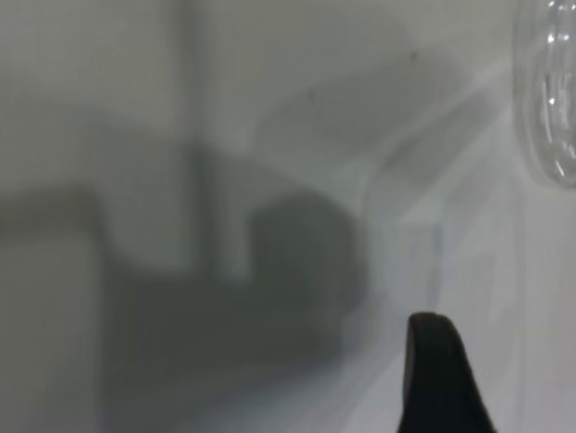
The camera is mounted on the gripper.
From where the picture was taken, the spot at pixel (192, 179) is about 0.106 meters away.
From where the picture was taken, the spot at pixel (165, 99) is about 0.098 meters away.
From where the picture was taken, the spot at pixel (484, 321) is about 0.190 meters away.
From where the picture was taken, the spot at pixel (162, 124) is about 0.099 meters away.
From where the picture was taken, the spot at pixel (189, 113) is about 0.102 meters away.
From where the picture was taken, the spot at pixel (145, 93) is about 0.096 meters away.
